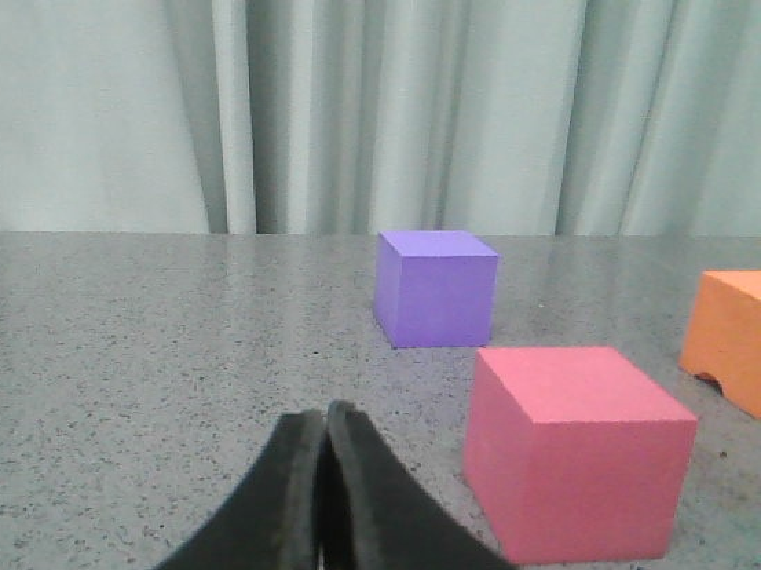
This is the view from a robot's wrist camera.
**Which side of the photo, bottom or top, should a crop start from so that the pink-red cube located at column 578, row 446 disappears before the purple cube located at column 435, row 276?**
Bottom.

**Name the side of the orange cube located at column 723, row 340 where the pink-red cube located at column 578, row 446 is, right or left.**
Left.

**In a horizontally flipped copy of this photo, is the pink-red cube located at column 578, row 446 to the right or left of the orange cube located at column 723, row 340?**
Right.

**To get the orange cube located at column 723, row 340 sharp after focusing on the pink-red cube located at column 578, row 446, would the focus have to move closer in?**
No.

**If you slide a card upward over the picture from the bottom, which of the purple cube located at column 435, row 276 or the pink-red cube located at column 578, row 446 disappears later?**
The purple cube.

